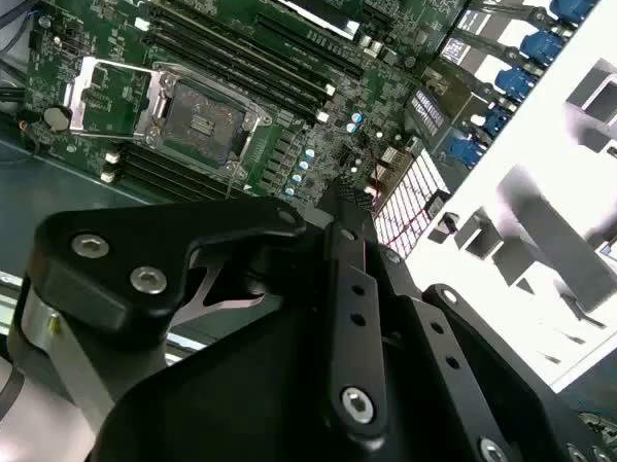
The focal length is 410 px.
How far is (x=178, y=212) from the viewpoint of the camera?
0.311 ft

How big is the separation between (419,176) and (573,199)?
0.193 meters

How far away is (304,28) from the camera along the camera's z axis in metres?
0.305

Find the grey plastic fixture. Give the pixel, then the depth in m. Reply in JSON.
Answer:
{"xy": [561, 225], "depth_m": 0.346}

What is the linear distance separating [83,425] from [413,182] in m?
0.396

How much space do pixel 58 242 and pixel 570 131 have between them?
0.400 meters

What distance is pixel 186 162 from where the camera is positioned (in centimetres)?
36.6

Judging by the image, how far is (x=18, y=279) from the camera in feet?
0.850

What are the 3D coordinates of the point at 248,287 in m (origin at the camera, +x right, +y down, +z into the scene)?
(-0.017, 0.016, 0.115)

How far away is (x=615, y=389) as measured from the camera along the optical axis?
1.723 metres

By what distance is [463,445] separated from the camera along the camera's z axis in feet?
0.209

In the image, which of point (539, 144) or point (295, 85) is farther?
point (539, 144)

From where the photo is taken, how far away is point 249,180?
373mm

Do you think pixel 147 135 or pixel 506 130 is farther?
pixel 147 135

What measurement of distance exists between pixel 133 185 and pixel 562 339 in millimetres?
514

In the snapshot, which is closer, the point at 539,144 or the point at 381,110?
the point at 381,110

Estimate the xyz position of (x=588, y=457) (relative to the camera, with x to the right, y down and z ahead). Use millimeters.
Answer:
(53, 43, 75)

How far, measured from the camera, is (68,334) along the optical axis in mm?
70
